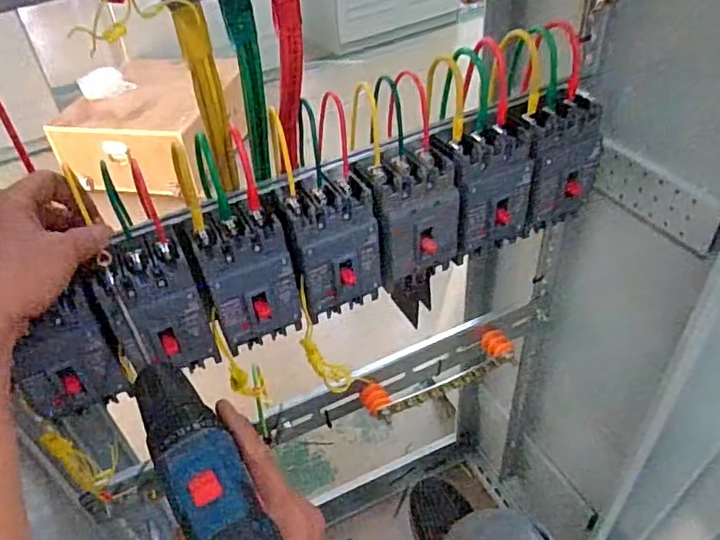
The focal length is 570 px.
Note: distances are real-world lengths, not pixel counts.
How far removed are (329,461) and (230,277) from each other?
96.3 centimetres

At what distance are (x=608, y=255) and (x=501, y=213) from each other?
0.774 ft

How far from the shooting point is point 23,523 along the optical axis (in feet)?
0.914

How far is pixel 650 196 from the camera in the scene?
63.5 cm

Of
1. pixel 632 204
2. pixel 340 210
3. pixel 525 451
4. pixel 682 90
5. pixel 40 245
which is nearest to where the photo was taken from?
pixel 40 245

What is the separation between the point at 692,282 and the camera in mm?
627

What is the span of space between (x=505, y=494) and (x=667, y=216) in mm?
800

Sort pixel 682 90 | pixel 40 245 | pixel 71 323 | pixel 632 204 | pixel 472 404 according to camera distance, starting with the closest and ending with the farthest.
1. pixel 40 245
2. pixel 71 323
3. pixel 682 90
4. pixel 632 204
5. pixel 472 404

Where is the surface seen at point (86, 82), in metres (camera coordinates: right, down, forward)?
(-1.065, -0.725, 2.181)

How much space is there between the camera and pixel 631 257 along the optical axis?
0.704m

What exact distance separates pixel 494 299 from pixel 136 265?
0.679 m

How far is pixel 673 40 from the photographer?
57.8 centimetres

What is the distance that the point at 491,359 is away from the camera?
79.1 cm

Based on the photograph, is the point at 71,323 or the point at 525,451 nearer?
the point at 71,323

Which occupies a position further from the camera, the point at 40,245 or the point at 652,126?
the point at 652,126

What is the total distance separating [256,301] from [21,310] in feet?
0.638

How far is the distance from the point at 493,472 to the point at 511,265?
22.03 inches

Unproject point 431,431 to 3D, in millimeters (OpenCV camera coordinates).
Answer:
(169, 385, 1363)

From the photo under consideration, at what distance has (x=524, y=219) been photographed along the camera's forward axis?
604mm

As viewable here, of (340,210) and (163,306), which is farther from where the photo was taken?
(340,210)

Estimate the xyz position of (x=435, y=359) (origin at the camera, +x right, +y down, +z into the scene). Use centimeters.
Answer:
(10.3, 12.5, 79.6)

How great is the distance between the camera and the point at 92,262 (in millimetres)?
443

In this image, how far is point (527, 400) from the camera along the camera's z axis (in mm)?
1012
